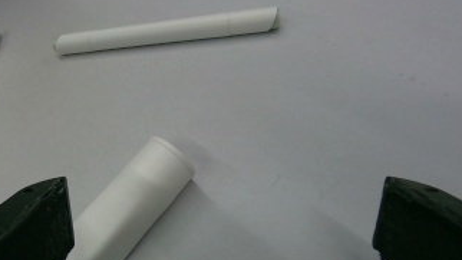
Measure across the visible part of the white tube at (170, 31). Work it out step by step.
Real span ≈ 14.1 cm
Edge pixels: (54, 47), (276, 18)
Span in pixels = √((276 − 54)² + (47 − 18)²) = 224 px
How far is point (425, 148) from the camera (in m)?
0.124
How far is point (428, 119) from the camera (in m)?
0.131
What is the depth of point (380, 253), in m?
0.084
